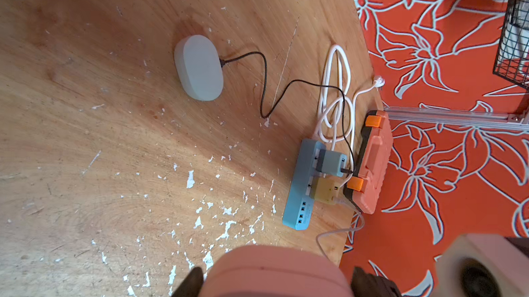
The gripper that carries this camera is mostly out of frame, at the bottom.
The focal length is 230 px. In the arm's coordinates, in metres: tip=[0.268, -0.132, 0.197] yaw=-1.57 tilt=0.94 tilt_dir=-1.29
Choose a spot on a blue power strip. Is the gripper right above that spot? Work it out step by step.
Blue power strip: pixel (298, 210)
Spot straight below the gripper: (116, 181)
Offset right in the picture ~ 0.253 m
Offset up in the picture ~ -0.121 m
Picture right, in the arm's axes = (cos(yaw), sin(yaw)) = (cos(-1.57), sin(-1.57)) = (0.001, -1.000)
Picture up, in the arm's axes = (-sin(yaw), cos(yaw)) = (1.000, 0.001)
Move = offset right * picture right + offset up * picture up = 0.253 * (0.001, -1.000) + (-0.121) * (1.000, 0.001) = (-0.121, -0.253) m
Goal = tip + move = (0.268, -0.132) + (-0.121, -0.253) = (0.147, -0.385) m
Length of the move = sqrt((-0.121)**2 + (-0.253)**2) = 0.280 m
Lined up (within 0.02 m)? 0.280 >= 0.02, so no
